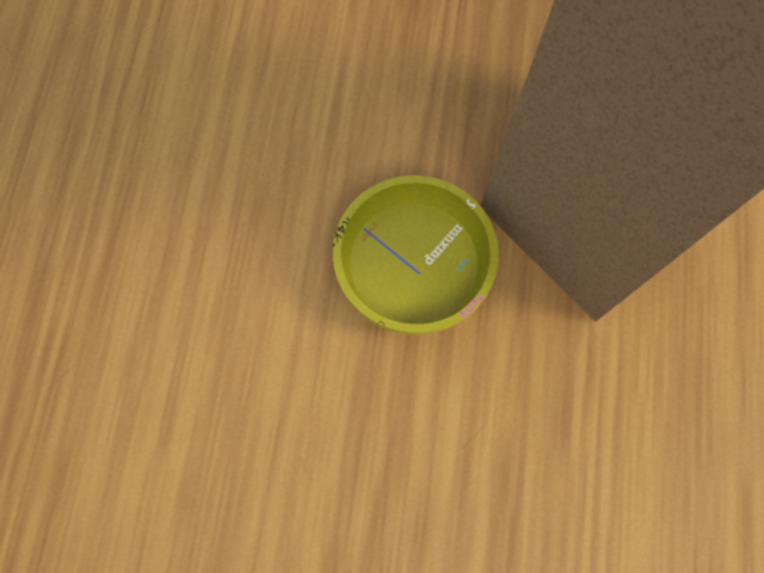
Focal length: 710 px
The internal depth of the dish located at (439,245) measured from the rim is 0.5 inches.
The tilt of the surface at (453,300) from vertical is 90 degrees.
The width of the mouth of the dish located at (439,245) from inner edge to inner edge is 2.2 inches.
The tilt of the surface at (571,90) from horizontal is 90 degrees.
